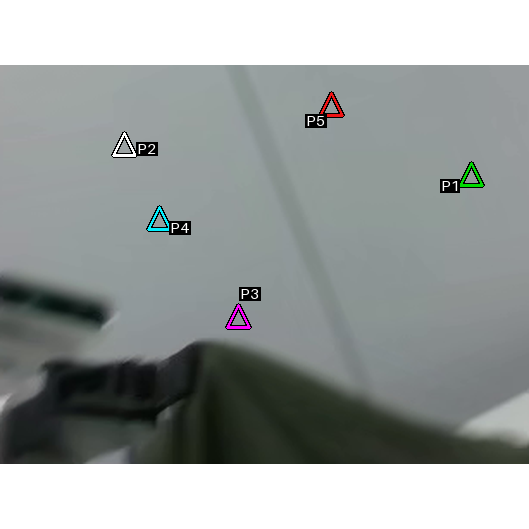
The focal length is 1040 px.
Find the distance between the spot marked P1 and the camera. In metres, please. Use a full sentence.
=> Judging by eye, the spot marked P1 is 1.109 metres from the camera.
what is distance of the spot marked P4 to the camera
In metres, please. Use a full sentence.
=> From where the picture was taken, the spot marked P4 is about 1.165 metres away.
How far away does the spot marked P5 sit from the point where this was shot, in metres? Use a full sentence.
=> The z-distance from the camera to the spot marked P5 is 1.118 metres.
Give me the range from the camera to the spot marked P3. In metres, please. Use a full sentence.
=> From the lens, the spot marked P3 is about 1.170 metres away.
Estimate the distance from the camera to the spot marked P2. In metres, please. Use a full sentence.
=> From the viewpoint of this photo, the spot marked P2 is 1.151 metres away.
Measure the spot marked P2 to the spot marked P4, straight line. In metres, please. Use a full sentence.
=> Measured in 3D, the distance from the spot marked P2 to the spot marked P4 is 0.091 metres.
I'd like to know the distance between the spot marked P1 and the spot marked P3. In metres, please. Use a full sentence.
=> The straight-line distance between the spot marked P1 and the spot marked P3 is 0.297 metres.
